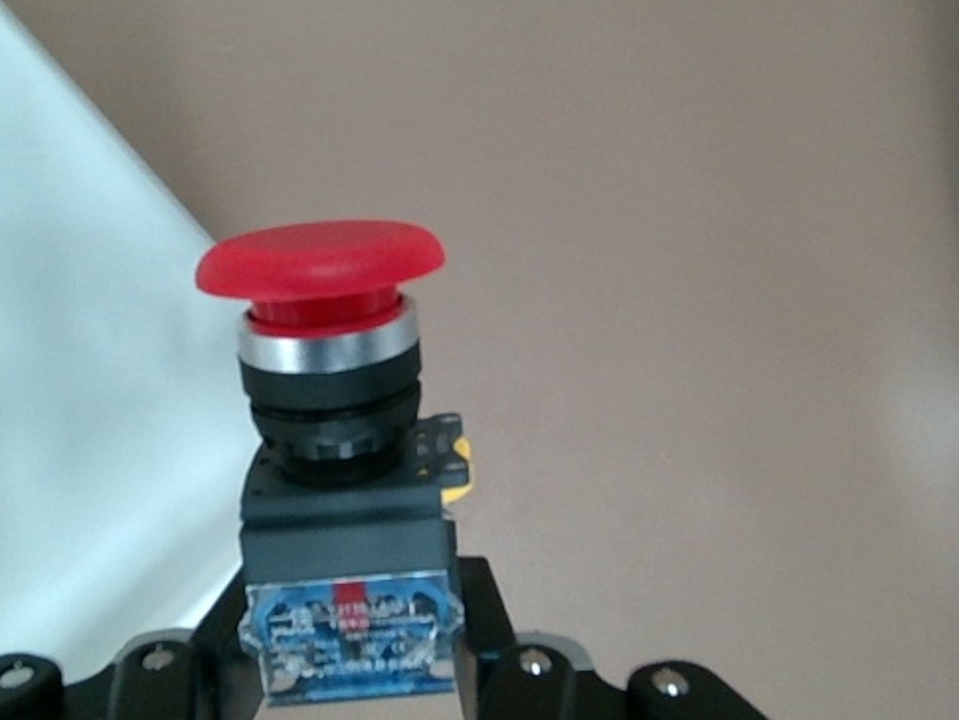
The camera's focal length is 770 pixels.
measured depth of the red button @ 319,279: 12 centimetres.
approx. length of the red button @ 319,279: 4 centimetres.
